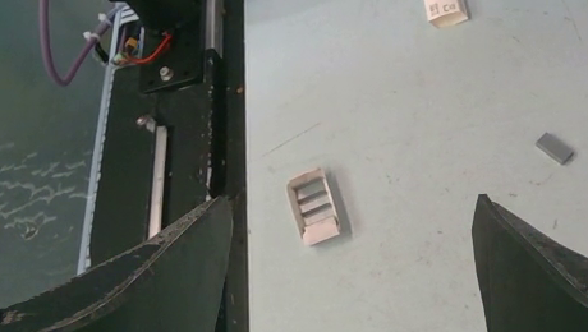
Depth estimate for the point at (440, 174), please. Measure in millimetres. Maybe 437 millimetres.
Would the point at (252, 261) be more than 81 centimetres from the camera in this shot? No.
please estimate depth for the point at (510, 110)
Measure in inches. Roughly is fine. About 17 inches from the camera.
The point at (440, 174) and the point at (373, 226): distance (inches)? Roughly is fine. approx 3 inches
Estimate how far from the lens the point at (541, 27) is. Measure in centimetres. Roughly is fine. It's 46 centimetres away.
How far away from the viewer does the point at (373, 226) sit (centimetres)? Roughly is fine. Depth: 44 centimetres.
